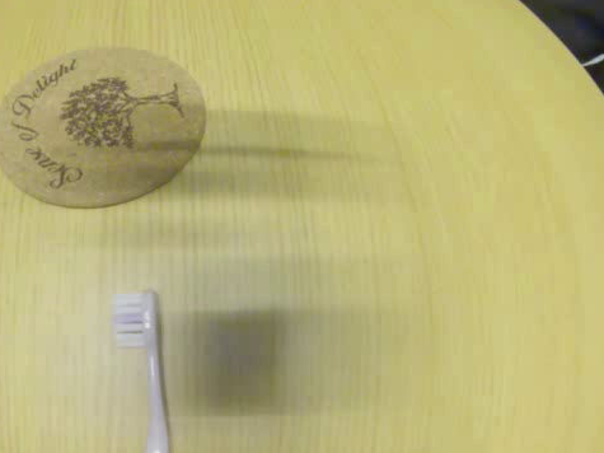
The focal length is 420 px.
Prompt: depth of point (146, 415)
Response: Maybe 12.8 centimeters.

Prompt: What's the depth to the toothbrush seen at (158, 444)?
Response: Roughly 12.3 centimeters from the viewpoint.

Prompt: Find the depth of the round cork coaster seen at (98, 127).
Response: About 16.2 centimeters.

